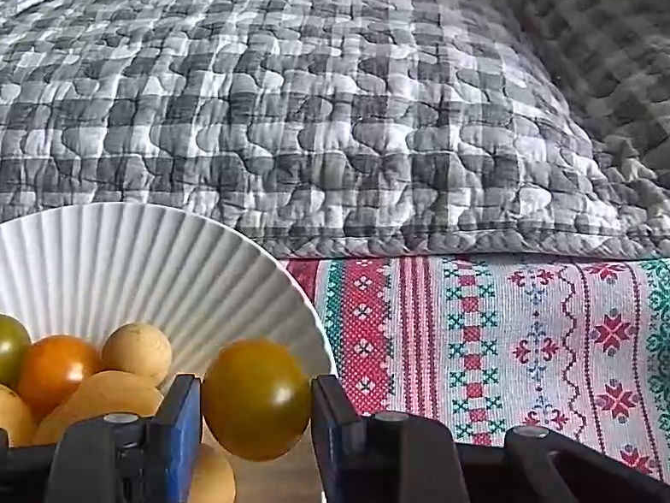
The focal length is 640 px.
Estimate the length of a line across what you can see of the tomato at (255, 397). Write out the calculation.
Actual size ≈ 2.8 cm
Edges: (251, 340), (260, 460)
Size in pixels = √((260 - 251)² + (460 - 340)²) = 120 px
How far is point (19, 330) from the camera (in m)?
0.235
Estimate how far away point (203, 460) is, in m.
0.175
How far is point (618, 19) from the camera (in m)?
0.341
